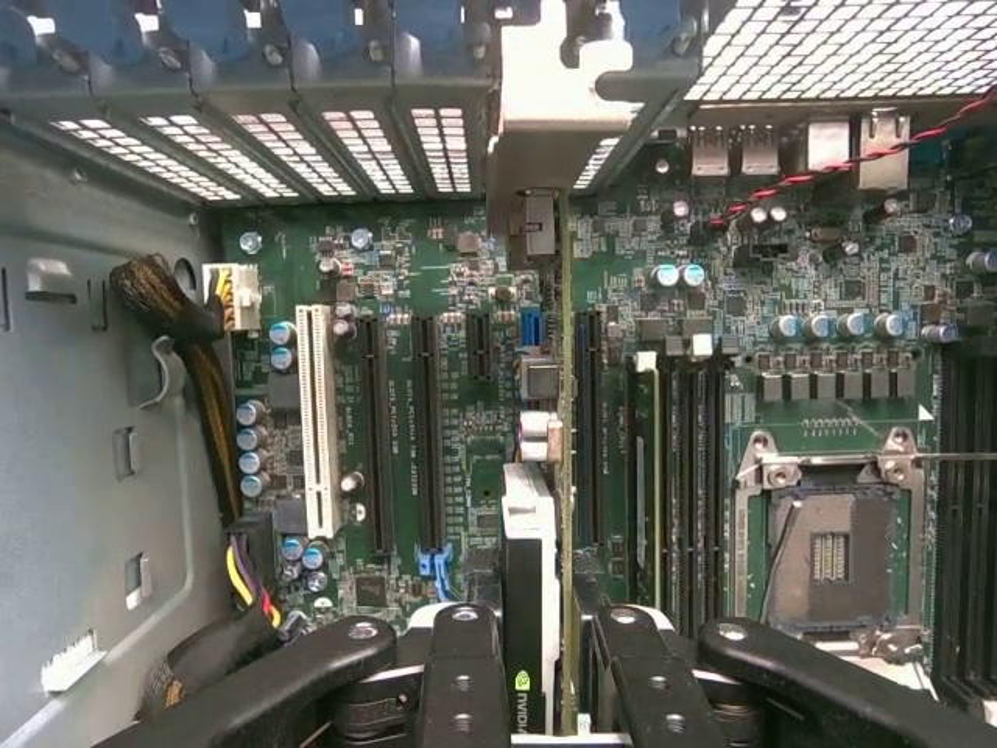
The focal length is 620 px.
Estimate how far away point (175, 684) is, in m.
0.172
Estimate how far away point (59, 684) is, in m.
0.147
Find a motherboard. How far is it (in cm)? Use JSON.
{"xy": [756, 359], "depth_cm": 23.6}
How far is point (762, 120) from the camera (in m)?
0.208
